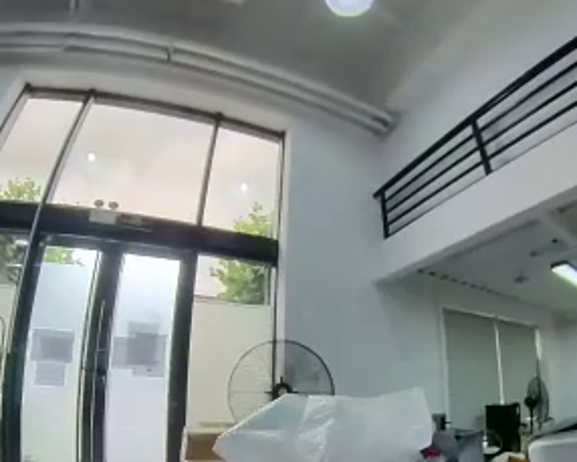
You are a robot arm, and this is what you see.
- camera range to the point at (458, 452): 7.9 ft
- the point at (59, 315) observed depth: 8.1 ft
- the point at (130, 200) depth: 10.8 ft
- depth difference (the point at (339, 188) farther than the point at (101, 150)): 2.2 ft
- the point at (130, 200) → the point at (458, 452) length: 15.2 ft
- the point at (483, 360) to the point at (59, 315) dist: 18.9 ft
